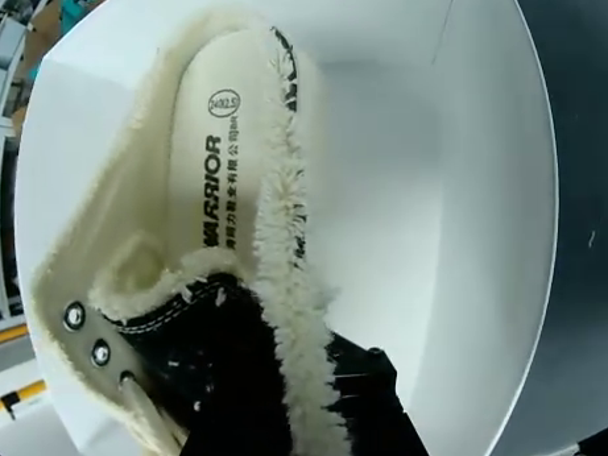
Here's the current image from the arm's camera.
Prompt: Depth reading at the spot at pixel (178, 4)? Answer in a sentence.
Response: The camera is 4.3 inches from the spot at pixel (178, 4).

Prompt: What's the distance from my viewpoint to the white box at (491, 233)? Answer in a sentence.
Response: The camera is 6.9 inches from the white box at (491, 233).

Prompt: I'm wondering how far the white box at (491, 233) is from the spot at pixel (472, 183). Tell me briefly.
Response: Approximately 1.6 inches.

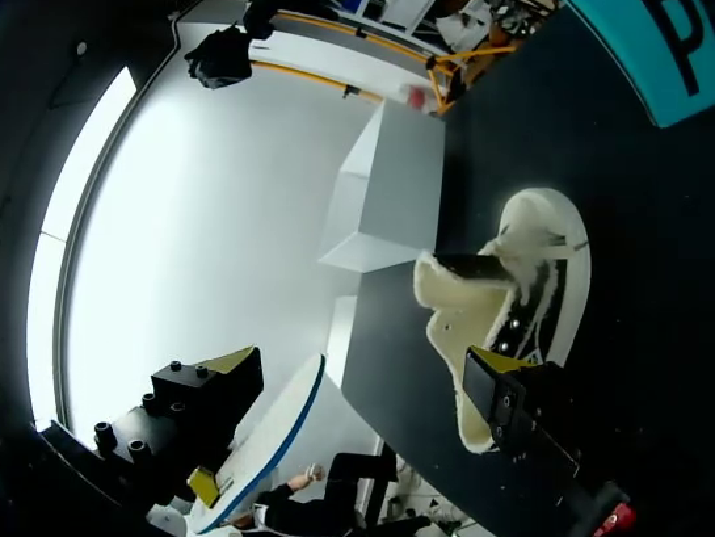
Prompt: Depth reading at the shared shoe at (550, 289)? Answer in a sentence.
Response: The camera is 7.0 inches from the shared shoe at (550, 289).

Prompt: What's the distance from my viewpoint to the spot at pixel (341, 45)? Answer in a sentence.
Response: The camera is 63.9 inches from the spot at pixel (341, 45).

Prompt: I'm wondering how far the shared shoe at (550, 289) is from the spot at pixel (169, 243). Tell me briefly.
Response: Approximately 70.3 inches.

